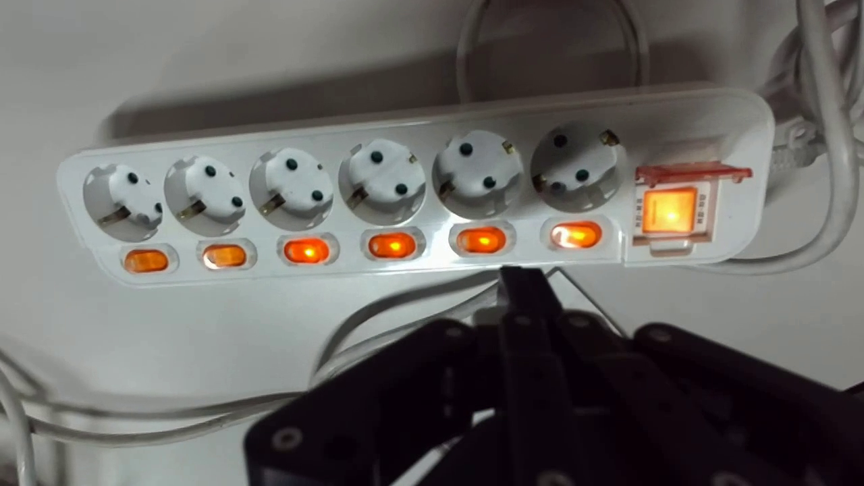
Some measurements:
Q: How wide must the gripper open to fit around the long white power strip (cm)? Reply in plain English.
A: 7.4 cm, roughly.
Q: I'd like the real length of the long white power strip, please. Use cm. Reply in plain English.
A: Somewhere around 31.3 cm.
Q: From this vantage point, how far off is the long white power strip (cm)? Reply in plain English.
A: Roughly 21.7 cm from the viewpoint.
